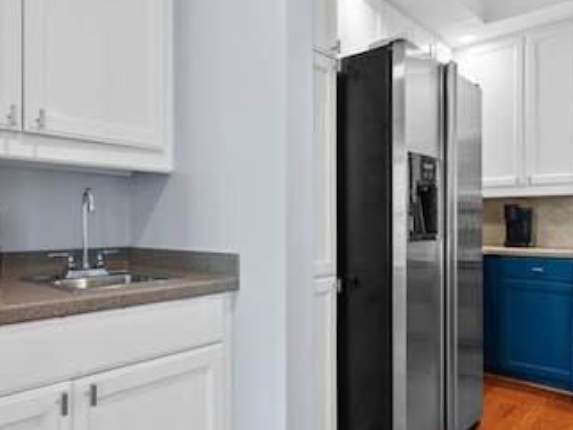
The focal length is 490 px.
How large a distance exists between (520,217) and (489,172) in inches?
15.7

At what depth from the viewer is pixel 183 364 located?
56.3 inches

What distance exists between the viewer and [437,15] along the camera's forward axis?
348 centimetres

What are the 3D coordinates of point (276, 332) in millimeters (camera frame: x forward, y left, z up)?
(1498, 37, -361)

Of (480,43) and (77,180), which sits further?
(480,43)

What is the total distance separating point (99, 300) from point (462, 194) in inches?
73.4

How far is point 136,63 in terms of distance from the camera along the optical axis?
5.52 feet

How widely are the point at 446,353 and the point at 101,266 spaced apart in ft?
5.24

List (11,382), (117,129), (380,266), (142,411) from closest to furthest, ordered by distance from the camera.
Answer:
(11,382), (142,411), (117,129), (380,266)

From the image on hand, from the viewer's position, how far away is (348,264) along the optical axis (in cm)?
211

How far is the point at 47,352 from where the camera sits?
3.63ft

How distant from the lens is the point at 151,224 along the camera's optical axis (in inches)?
76.2

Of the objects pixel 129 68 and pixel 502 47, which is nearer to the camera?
pixel 129 68

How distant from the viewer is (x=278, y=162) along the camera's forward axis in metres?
1.49

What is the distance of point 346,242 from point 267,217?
0.68 m

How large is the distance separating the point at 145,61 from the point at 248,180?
1.92 ft

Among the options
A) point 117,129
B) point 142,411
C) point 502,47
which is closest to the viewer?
point 142,411

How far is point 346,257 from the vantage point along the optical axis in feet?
6.96

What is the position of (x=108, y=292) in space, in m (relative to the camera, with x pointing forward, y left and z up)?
(1.25, 0.48, -0.21)

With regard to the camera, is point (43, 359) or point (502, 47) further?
point (502, 47)

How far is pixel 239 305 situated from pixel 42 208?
842mm

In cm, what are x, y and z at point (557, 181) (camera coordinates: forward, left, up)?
(362, -186, 22)

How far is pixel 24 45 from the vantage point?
4.57ft
